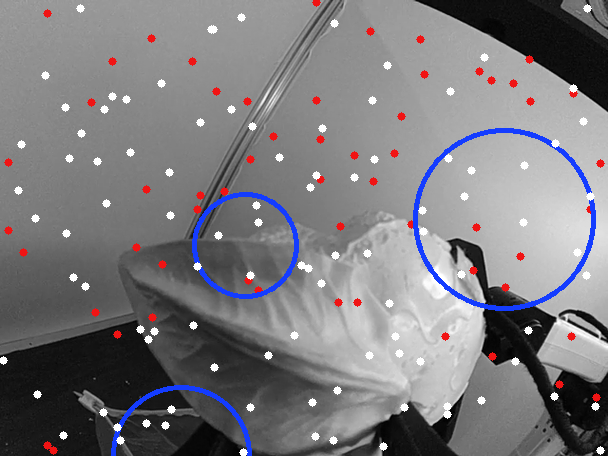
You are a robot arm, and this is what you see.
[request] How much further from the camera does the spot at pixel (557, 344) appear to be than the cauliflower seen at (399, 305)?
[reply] about 17.4 centimeters
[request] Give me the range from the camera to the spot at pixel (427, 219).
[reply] about 60.7 centimeters
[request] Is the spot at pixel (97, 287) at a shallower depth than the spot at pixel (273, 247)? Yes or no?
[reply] no
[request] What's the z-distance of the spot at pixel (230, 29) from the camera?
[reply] about 48.2 centimeters
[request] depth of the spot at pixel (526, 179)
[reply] about 54.6 centimeters
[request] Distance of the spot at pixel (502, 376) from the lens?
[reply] about 55.2 centimeters
